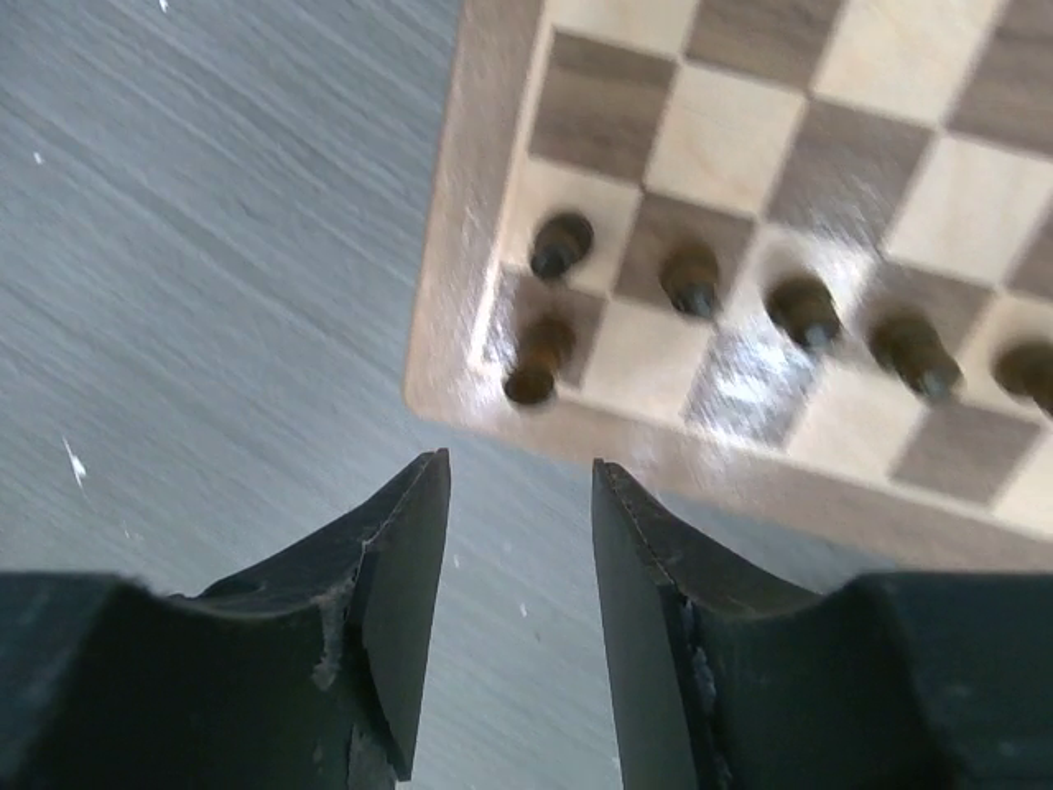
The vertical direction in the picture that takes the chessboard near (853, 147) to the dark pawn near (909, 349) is down.
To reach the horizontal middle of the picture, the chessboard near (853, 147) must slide left.
